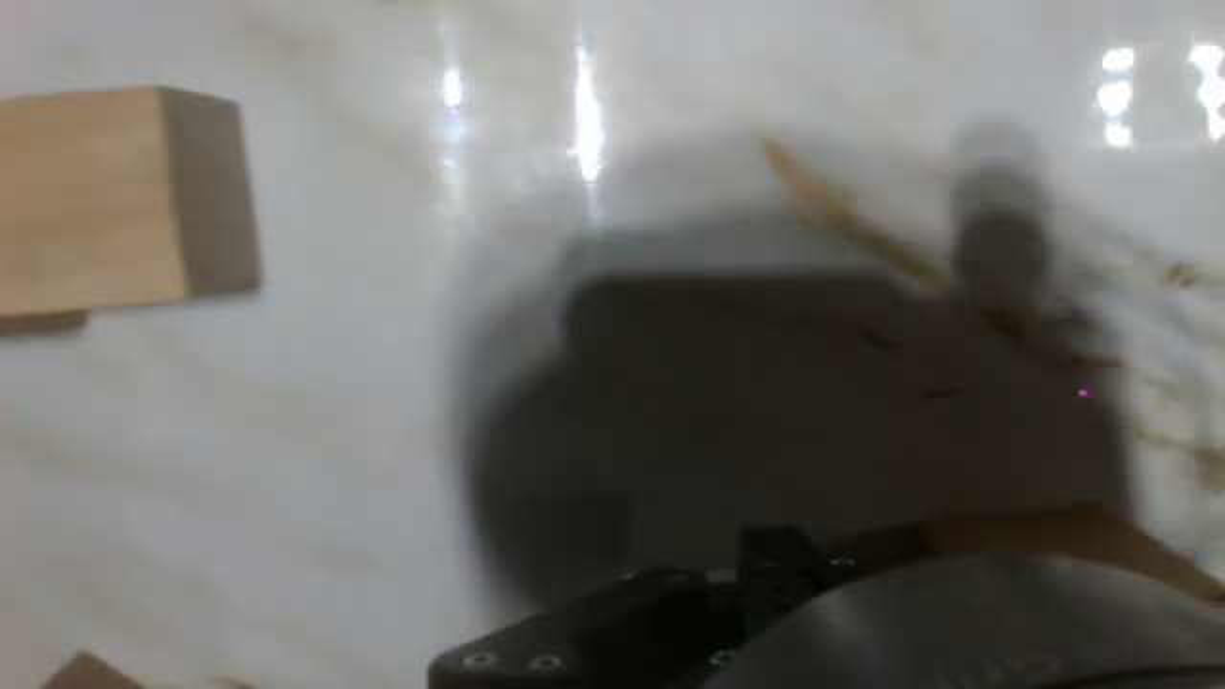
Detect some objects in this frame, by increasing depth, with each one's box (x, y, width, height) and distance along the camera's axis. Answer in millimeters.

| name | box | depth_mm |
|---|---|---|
| wooden block | [0, 88, 258, 228] | 196 |
| wooden block | [919, 507, 306, 94] | 255 |

